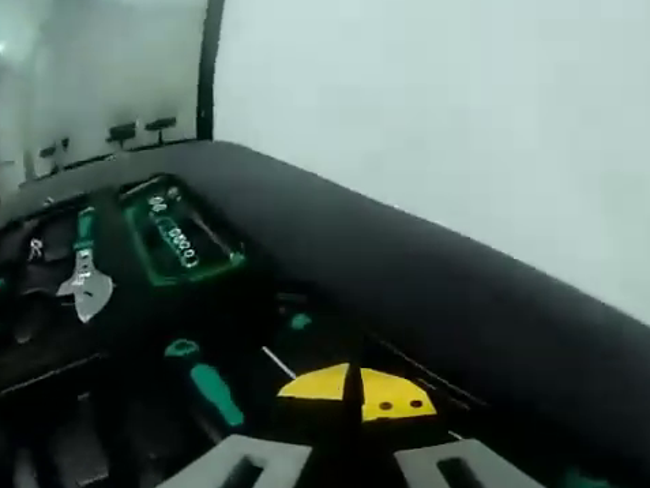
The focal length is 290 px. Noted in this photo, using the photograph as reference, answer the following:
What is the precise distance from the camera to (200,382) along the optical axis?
4.33 inches

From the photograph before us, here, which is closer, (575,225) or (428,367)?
(428,367)

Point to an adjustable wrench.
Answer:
(89, 281)

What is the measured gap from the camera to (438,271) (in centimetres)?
23.3

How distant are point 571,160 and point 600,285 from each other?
0.491 feet

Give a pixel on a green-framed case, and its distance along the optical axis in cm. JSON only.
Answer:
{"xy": [180, 237], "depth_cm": 21.6}

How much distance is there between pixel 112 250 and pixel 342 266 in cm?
19.1

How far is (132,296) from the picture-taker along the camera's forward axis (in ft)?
0.49

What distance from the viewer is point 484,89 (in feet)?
0.85

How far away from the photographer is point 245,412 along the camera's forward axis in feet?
0.33

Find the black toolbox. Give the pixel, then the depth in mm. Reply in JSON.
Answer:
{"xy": [470, 306], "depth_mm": 190}

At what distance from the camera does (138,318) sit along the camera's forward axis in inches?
5.33

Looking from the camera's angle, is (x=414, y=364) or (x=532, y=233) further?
(x=532, y=233)

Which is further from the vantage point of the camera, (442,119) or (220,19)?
(220,19)

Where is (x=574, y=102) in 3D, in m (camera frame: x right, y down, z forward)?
(0.253, -0.147, 0.186)

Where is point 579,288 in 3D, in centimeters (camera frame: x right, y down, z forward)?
(29.2, 5.6, 23.4)

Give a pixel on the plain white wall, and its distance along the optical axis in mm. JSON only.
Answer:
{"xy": [498, 87], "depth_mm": 247}

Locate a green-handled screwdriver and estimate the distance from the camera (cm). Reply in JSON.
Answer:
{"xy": [209, 387], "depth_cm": 10.9}

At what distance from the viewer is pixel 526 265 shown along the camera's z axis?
10.50 inches

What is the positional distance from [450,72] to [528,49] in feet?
0.35

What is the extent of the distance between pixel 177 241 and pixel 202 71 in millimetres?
786

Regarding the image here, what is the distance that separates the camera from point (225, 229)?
23.4cm
